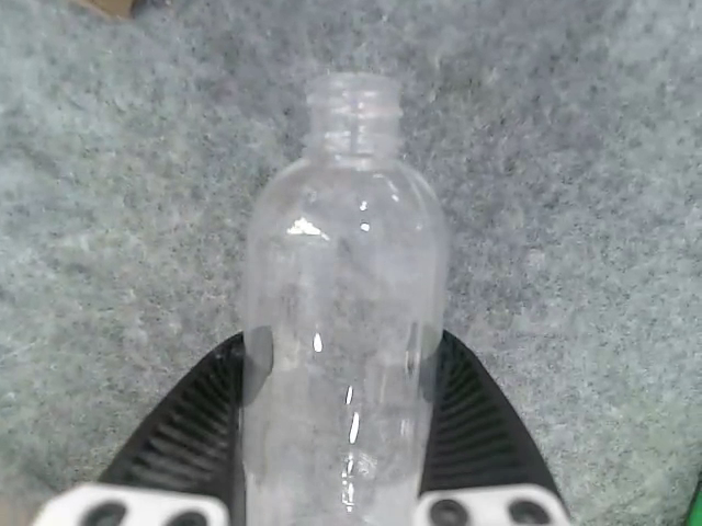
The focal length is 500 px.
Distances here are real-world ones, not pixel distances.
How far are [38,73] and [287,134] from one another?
72 millimetres

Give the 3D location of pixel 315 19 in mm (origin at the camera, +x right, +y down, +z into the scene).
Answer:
(-9, -72, 150)

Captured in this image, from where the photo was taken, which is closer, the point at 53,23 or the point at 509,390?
the point at 53,23

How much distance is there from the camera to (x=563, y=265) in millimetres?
186

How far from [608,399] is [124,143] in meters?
0.20

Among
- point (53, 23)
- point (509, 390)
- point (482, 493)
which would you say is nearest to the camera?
point (482, 493)

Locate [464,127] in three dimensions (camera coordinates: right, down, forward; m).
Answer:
(0.039, -0.044, 0.166)

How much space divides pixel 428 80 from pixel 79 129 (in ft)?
0.35

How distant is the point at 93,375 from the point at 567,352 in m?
0.17

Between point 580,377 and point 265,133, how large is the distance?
0.15m

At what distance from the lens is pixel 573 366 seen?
19.9 cm

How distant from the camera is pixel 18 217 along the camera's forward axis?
15.2 cm

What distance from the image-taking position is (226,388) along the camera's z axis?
0.352ft

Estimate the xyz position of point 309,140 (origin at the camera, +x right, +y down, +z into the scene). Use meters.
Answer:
(-0.011, -0.037, 0.155)

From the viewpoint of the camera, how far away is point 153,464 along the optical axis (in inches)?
3.29

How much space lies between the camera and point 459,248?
17.7 centimetres

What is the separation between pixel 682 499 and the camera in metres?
0.23

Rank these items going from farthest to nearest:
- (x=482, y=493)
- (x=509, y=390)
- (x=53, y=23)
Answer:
(x=509, y=390) > (x=53, y=23) > (x=482, y=493)

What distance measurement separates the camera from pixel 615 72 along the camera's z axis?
169 mm

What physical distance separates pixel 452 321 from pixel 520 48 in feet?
0.31

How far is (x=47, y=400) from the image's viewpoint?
169 mm

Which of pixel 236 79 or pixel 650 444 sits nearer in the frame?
pixel 236 79

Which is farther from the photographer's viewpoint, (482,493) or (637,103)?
(637,103)
